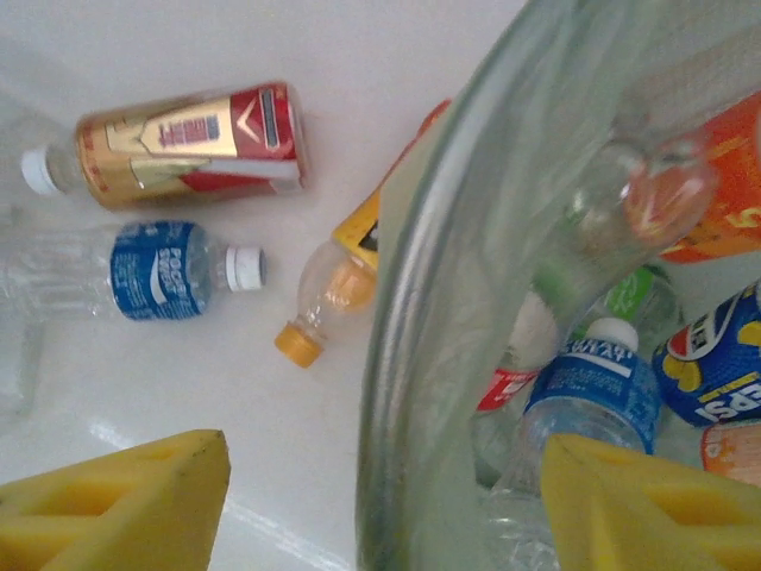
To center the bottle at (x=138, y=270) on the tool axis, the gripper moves 15.0 centimeters left and 4.8 centimeters down.
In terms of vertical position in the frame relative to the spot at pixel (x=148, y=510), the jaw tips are further up.
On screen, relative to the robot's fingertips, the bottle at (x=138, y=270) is higher.
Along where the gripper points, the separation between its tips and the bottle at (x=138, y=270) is 18.8 centimeters.
